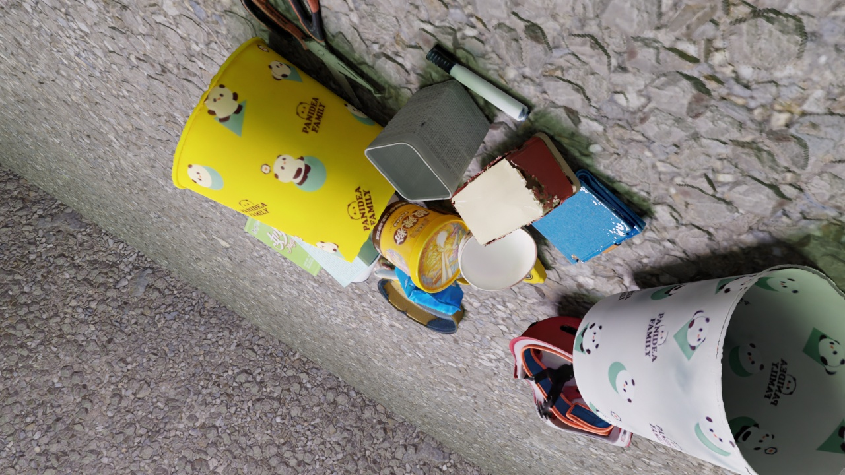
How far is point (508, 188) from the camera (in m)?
0.699
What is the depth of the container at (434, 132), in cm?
70.9
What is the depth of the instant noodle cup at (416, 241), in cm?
91.3
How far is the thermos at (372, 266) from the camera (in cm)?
103.9
